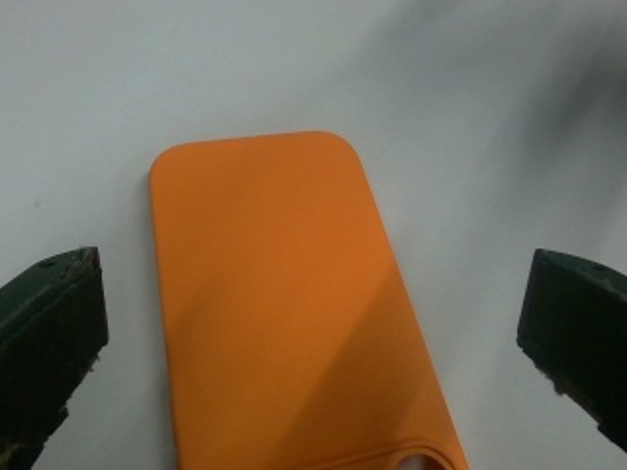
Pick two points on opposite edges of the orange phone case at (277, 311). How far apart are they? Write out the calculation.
Actual size ≈ 7.3 cm
Endpoints: (165, 323), (407, 298)
Size in the image = √((407 − 165)² + (323 − 298)²) = 243 px
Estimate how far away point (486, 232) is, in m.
0.161
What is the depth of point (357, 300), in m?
0.131
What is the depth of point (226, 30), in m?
0.192
